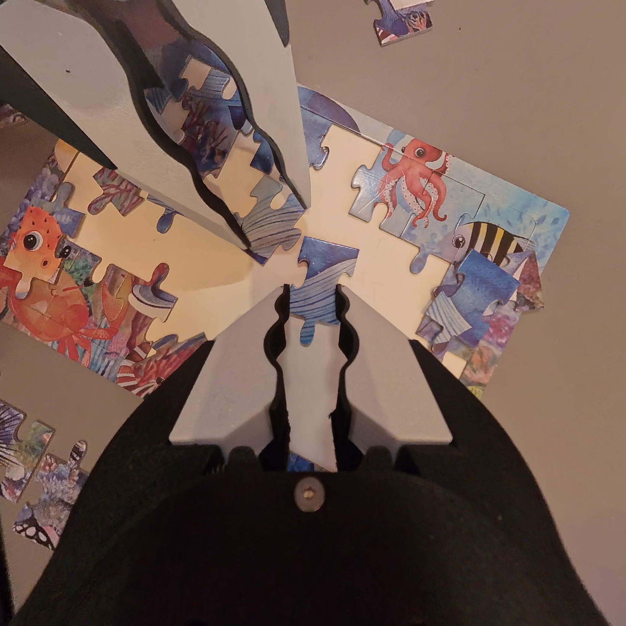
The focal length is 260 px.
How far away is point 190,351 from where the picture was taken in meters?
0.158

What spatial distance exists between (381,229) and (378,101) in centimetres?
8.1

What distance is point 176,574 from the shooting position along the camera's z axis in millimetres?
40

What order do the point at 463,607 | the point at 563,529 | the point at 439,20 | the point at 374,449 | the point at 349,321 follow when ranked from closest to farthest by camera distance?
the point at 463,607 → the point at 374,449 → the point at 349,321 → the point at 563,529 → the point at 439,20

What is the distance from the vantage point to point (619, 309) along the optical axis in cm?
15.2

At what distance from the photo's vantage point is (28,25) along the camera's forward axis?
0.072m

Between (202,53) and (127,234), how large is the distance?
12.7 centimetres

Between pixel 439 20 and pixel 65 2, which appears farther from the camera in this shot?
pixel 439 20

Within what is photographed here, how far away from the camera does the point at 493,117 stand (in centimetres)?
16.2

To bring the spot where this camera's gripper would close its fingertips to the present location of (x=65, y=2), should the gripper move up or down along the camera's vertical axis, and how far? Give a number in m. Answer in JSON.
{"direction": "up", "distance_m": 0.076}

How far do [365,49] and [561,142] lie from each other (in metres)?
0.134

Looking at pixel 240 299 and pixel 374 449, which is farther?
pixel 240 299

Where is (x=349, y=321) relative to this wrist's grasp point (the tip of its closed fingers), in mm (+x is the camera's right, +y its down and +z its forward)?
(14, 18, -49)

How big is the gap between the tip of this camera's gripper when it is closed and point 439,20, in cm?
18.9

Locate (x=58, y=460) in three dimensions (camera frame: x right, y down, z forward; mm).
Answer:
(-152, 88, 157)

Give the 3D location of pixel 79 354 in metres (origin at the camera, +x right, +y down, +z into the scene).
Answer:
(-0.142, 0.026, 0.160)

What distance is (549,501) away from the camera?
0.147 m

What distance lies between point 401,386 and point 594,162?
0.652 ft

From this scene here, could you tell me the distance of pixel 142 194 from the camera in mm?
166

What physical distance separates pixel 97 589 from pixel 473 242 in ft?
0.634

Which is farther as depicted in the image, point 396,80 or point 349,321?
point 396,80

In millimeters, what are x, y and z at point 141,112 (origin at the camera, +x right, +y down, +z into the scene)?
(-60, -70, 92)

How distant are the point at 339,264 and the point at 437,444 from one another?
0.378 ft

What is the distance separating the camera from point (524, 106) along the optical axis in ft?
0.529

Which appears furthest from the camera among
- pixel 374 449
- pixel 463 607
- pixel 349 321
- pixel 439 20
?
pixel 439 20

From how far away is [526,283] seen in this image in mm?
154

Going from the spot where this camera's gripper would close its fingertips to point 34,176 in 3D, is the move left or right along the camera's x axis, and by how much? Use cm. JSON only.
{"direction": "left", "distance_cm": 17.8}
